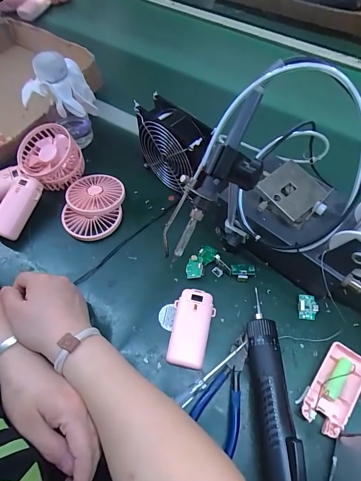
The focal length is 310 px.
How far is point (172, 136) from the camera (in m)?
0.439
